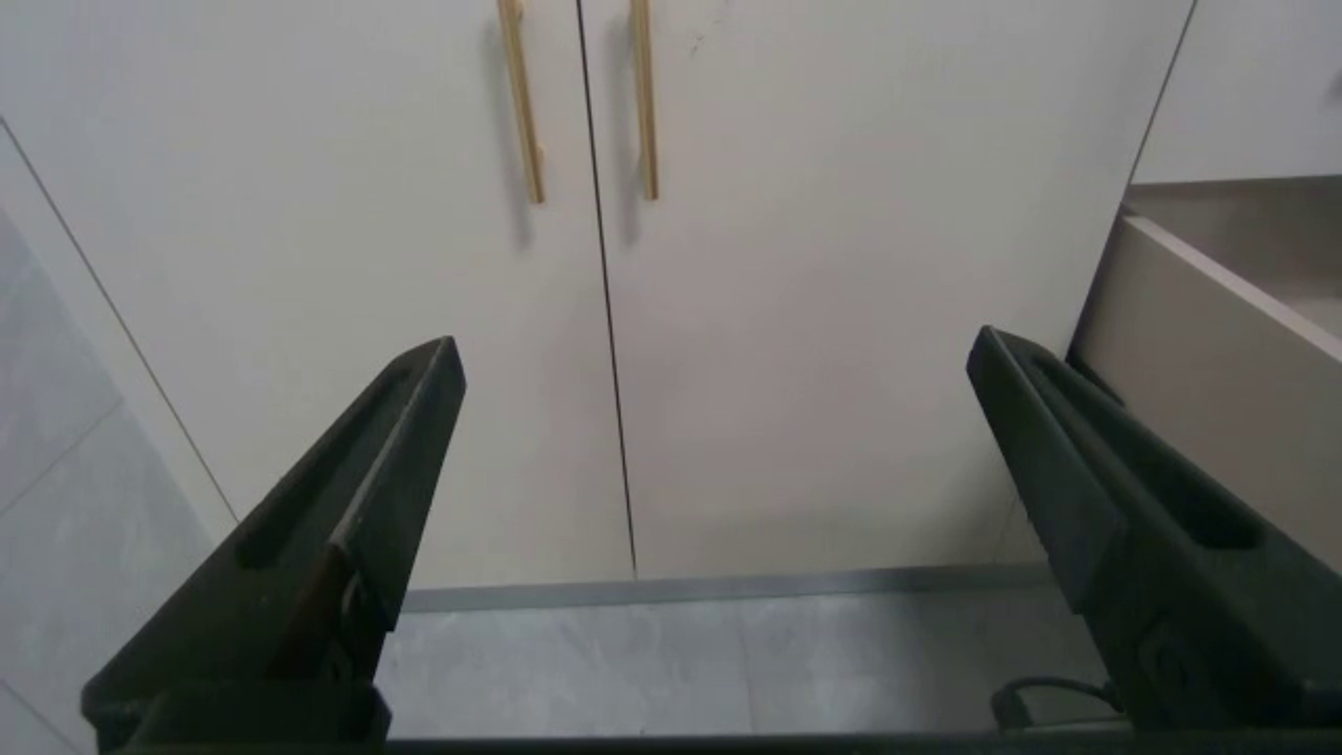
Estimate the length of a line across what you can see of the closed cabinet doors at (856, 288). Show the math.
Physical size ≈ 39.3 cm
Endpoints: (611, 288), (1087, 288)
Size in pixels = 1087 − 611 = 476 px
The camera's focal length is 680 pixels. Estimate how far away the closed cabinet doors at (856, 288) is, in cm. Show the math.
Depth = focal length × physical size / size in pixels = 680 × 39.3 / 476 = 56.1 cm
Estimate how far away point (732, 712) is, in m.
0.765
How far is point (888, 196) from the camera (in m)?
0.502
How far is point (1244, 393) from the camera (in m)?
0.447
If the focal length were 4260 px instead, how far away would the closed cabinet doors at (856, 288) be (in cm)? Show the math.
Depth = focal length × physical size / size in pixels = 4260 × 39.3 / 476 = 351.7 cm
